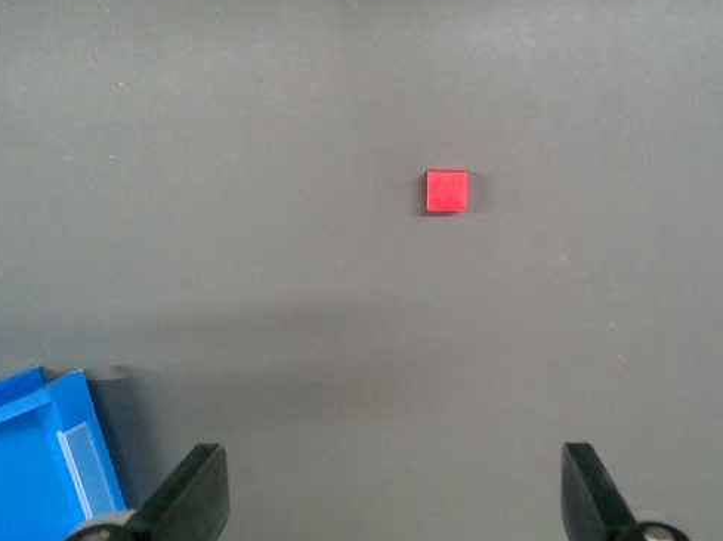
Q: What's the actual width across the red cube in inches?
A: About 1.7 inches.
